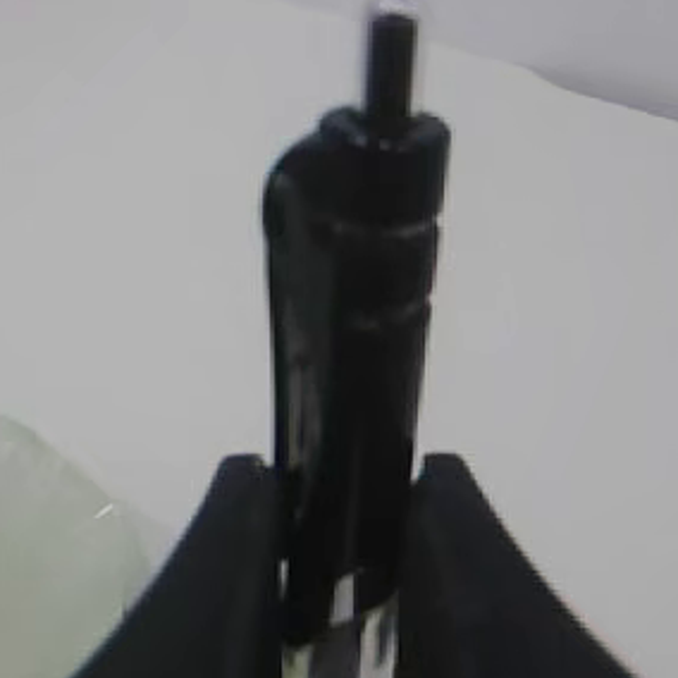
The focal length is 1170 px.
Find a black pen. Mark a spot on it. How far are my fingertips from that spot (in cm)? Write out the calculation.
Where the fingertips would meet: pixel (334, 488), depth ≈ 12.1 cm
Black pen: pixel (354, 194), depth ≈ 9.8 cm
Forward = object depth - fingertip depth = 9.8 - 12.1 = -2.3 cm
Right of the fingertips ≈ 0.2 cm
Down from the fingertips ≈ -3.0 cm
Distance = √(forward² + right² + down²) = √((-2.3)² + 0.2² + (-3.0)²) = 3.8 cm
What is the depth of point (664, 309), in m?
0.616
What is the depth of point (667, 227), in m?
0.699
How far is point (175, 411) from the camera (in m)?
0.506
